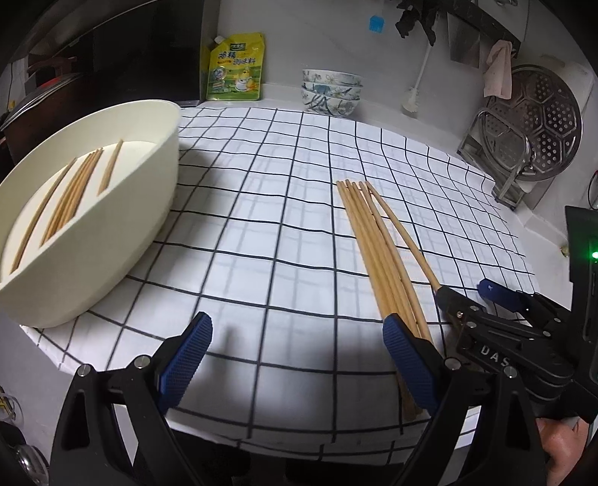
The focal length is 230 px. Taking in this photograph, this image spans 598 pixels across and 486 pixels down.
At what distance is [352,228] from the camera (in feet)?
0.696

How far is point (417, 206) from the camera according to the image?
260mm

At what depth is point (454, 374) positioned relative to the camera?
0.058 m

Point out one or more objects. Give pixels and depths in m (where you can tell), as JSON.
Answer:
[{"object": "metal steamer rack", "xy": [536, 123]}, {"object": "yellow pouch", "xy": [236, 68], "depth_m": 0.399}, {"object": "cream oval basin", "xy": [121, 233], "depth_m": 0.110}]

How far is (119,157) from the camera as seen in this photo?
0.204 metres

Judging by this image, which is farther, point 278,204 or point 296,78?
point 296,78

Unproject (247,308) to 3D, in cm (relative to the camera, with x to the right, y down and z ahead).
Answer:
(-3.4, 4.3, 14.5)

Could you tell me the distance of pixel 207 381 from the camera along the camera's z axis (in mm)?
106

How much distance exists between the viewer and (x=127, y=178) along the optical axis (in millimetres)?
96

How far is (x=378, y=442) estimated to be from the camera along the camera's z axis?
0.094 m

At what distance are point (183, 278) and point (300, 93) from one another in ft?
1.599

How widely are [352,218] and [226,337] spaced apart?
153 millimetres

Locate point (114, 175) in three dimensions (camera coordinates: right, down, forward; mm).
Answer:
(-196, -74, 181)

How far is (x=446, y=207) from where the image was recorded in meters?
0.276

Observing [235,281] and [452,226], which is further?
[452,226]

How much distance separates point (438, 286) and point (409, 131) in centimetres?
46.9

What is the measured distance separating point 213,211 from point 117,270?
0.103 meters
